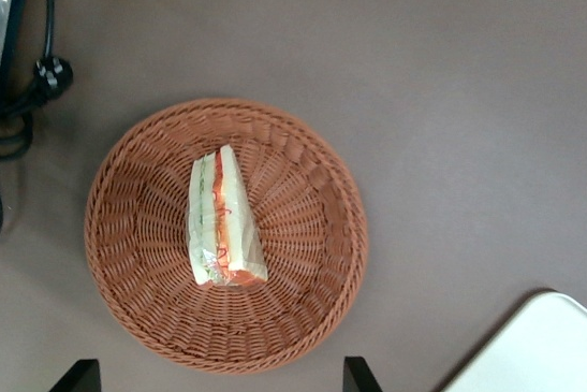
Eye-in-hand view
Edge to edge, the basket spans 293 mm.
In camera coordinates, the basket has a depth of 490 mm.
